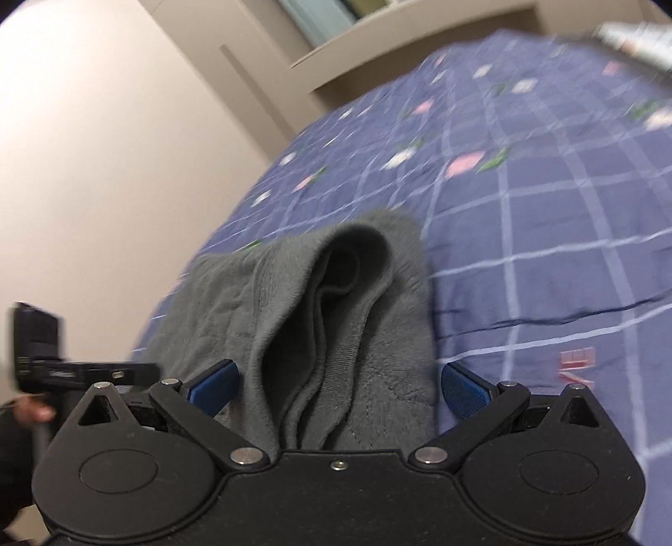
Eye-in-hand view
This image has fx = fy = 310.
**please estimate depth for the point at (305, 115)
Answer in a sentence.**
The point at (305, 115) is at a depth of 1.64 m.

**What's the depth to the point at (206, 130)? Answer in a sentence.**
The camera is separated from the point at (206, 130) by 1.56 m.

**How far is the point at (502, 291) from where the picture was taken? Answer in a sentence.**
The range from the camera to the point at (502, 291) is 0.16 m.

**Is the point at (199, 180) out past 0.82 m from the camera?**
yep

